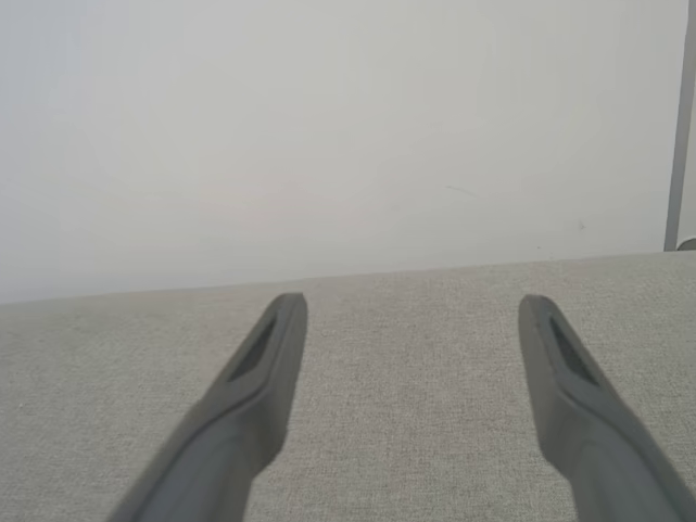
Prompt: Let me know the depth of pixel <566, 379>. Use millimeters. Roughly is fine.
Response: 84

Prompt: which one is more distant pixel <184, 367> or pixel <280, 345>
Response: pixel <184, 367>

Prompt: What is the direct line distance between pixel <357, 257> and pixel <57, 71>? Use millimeters. Roughly is fine.
Response: 418

Prompt: how far apart pixel <280, 345> and pixel <55, 496>
Use millimeters. Roughly is fine.
Response: 299

Prompt: How distant is pixel <97, 467> from pixel <184, 367>? Use millimeters. Roughly is fine.
Response: 88

Prompt: In this picture, how far from the camera is pixel <55, 496>? Use millimeters. Roughly is fine.
Response: 326

Prompt: Report the depth value at pixel <57, 71>. Use millimeters. Roughly is fine.
Response: 640

Prompt: From the camera, how far is pixel <357, 257>? Use millimeters. Roughly is fine.
Response: 705

